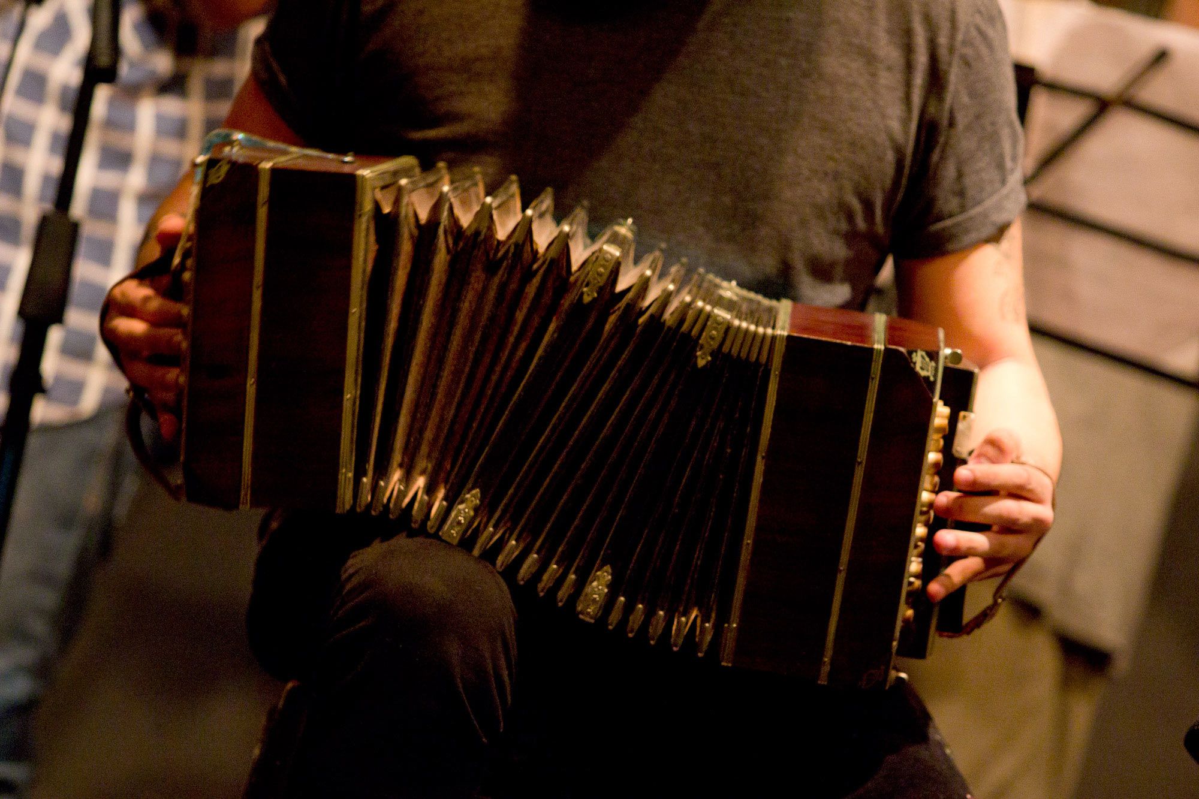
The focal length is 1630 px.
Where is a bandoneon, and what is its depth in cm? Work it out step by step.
Location: (565, 409)
Endpoints: (175, 265), (936, 559)
Apparent size = sqrt((936 - 175)^2 + (559 - 265)^2) = 816 px
Real size: about 50.0 cm
Distance = focal length * real size / apparent size = 1630 * 50.0 / 816 = 99.9 cm
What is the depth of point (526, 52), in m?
1.128
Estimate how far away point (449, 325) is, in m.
1.016
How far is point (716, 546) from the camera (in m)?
1.008
